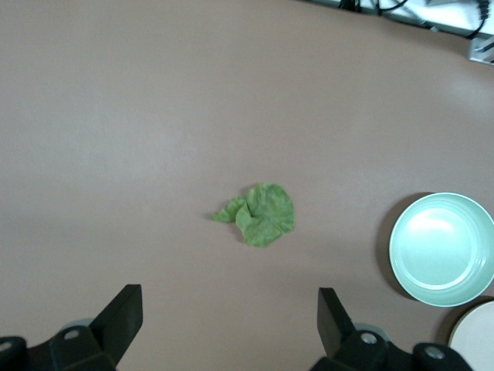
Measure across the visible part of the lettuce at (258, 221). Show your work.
Actual size: about 9.6 cm
Endpoints: (242, 195), (271, 242)
Size in the image = sqrt((271 - 242)^2 + (242 - 195)^2) = 55 px
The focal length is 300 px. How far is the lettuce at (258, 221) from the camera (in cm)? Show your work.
Depth = focal length * actual size / size in the image = 300 * 9.6 / 55 = 52.4 cm
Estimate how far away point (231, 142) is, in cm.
52.8
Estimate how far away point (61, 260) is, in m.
0.515
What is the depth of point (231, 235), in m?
0.527
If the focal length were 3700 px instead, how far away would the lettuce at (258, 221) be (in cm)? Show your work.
Depth = focal length * actual size / size in the image = 3700 * 9.6 / 55 = 645.8 cm
